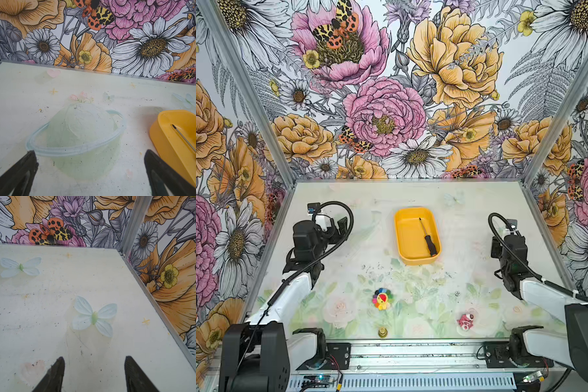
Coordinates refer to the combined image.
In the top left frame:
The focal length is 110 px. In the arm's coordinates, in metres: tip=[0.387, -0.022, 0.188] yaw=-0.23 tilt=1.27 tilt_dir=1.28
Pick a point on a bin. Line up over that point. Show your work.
Bin: at (158, 135)
Where the gripper would land: (74, 190)
Error right in the image ~ 0.213 m
Error up in the image ~ 0.105 m
Image right, in the arm's axes = (cos(yaw), sin(yaw)) = (cos(-0.23), sin(-0.23)) = (0.974, -0.228)
Image up, in the arm's axes = (-sin(yaw), cos(yaw)) = (0.228, 0.974)
Move = error right * image right + error up * image up = 0.213 * (0.974, -0.228) + 0.105 * (0.228, 0.974) = (0.231, 0.054) m
New position = tip + move = (0.387, -0.022) + (0.231, 0.054) = (0.618, 0.032) m
Length of the move = sqrt(0.231**2 + 0.054**2) = 0.237 m
Already lined up (within 0.02 m)? 0.237 >= 0.02, so no
